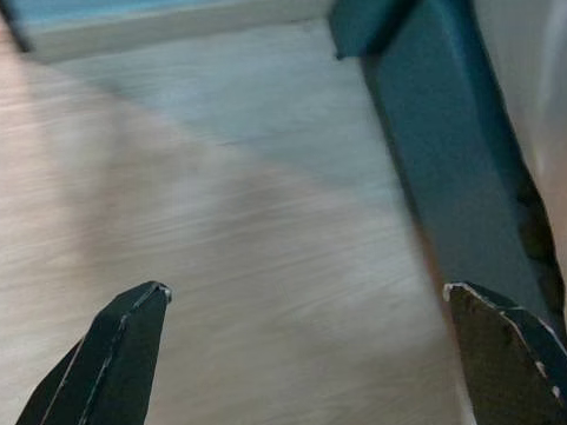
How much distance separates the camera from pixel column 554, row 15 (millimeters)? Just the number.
338

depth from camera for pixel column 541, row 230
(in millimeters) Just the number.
414

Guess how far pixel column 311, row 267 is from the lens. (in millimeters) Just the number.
642

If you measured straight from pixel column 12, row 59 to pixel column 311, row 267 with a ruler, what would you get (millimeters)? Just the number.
491

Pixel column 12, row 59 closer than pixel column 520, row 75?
No.

